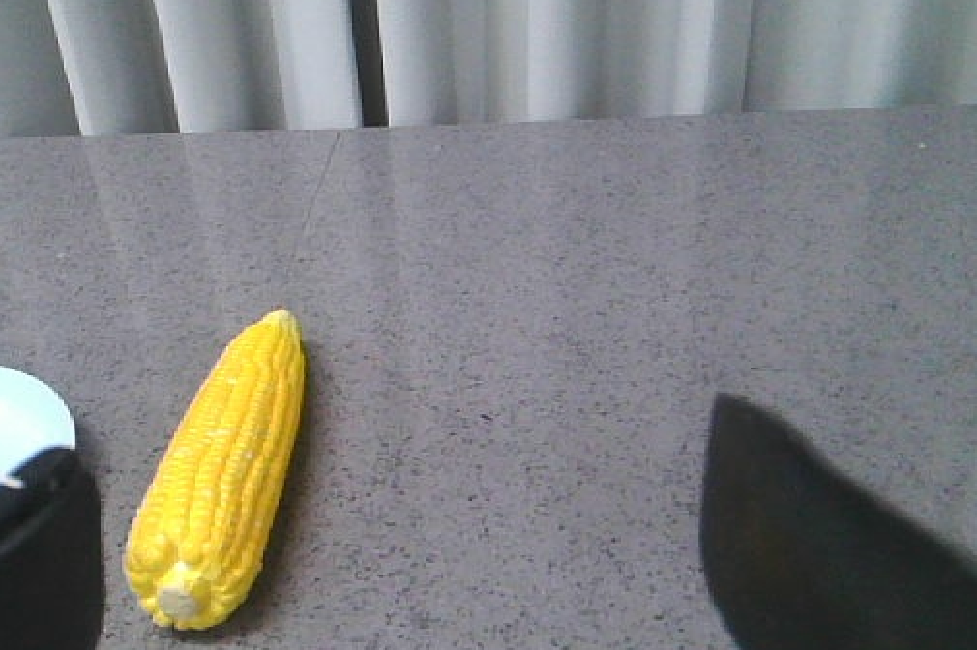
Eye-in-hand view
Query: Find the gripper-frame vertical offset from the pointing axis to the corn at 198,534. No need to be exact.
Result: Down: 14 centimeters.
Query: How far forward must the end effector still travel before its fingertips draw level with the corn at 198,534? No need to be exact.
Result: 18 centimeters.
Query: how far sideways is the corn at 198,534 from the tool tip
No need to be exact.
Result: Left: 7 centimeters.
